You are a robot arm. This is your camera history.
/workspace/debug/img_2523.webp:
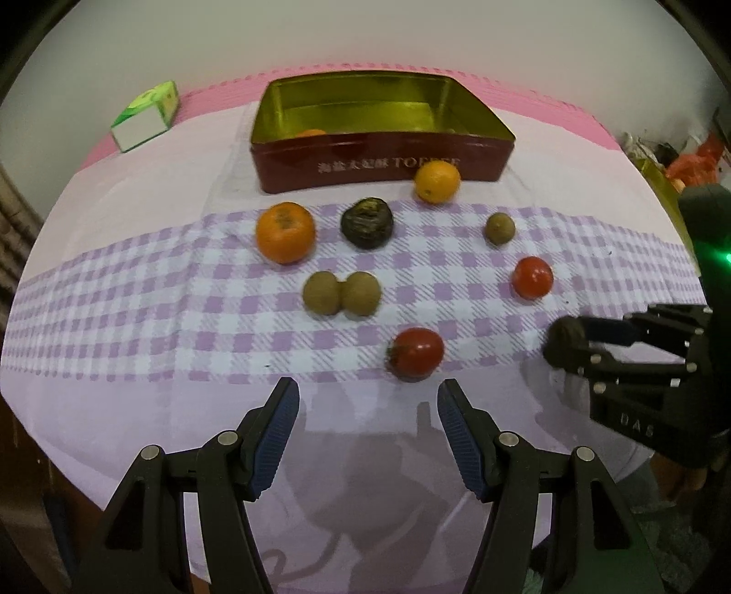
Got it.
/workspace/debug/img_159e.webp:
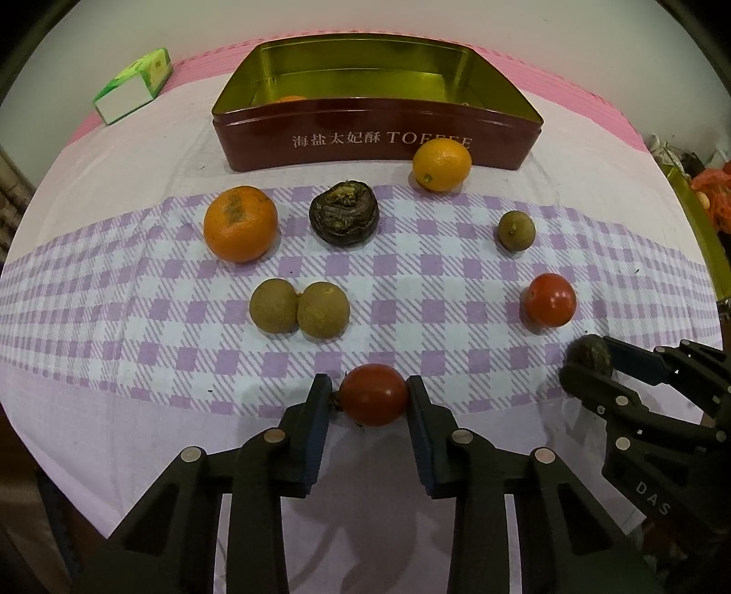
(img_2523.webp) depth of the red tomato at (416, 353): 142 millimeters.
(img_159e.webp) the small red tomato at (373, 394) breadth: 27 millimeters.
